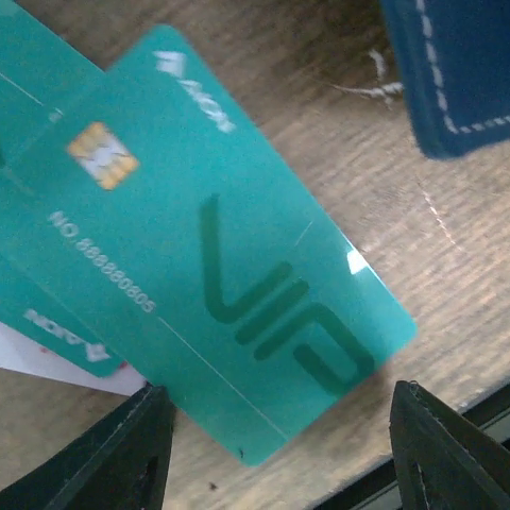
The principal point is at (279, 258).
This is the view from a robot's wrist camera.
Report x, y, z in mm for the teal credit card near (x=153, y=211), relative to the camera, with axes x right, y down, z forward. (-26, -10, 85)
